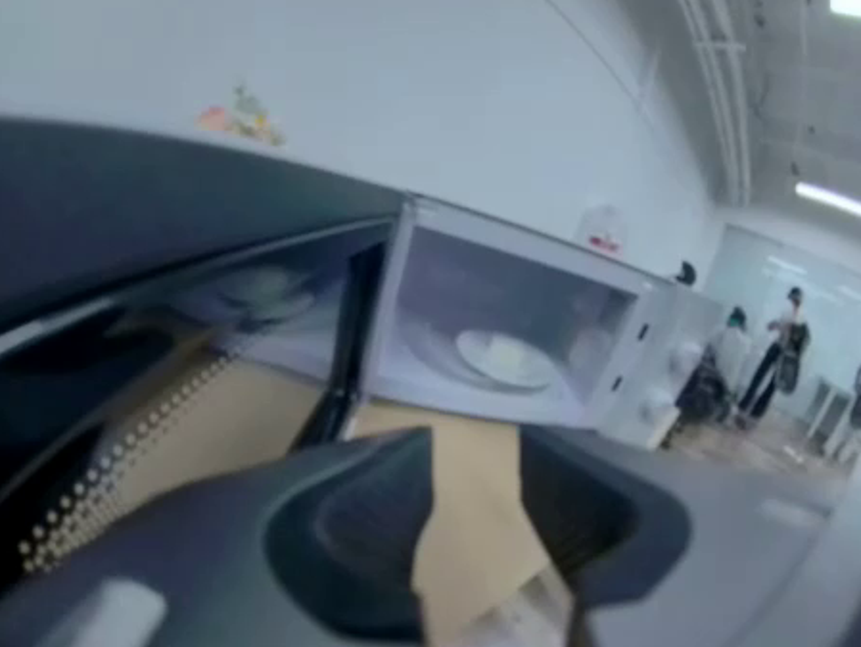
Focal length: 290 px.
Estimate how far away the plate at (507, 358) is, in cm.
41.7
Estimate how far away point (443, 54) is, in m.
0.888
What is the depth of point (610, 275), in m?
0.305
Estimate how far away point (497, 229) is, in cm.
27.8
